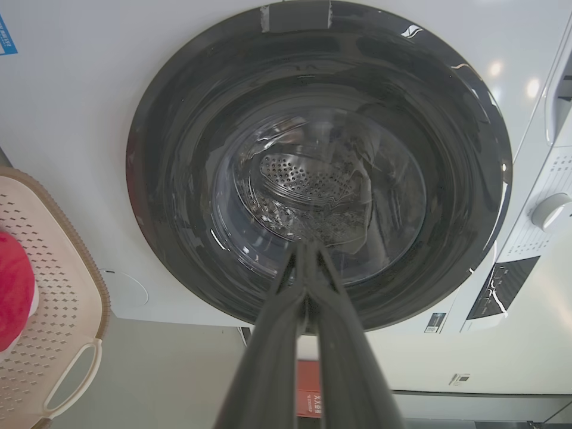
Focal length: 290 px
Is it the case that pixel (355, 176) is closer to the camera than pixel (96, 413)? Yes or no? Yes.
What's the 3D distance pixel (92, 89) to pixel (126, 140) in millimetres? Approximately 67mm.
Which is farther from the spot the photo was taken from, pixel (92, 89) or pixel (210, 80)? Pixel (92, 89).
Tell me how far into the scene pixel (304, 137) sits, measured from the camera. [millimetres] Approximately 366mm.
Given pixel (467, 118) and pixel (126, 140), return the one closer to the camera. Pixel (467, 118).
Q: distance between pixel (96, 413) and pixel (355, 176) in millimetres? Approximately 726mm.
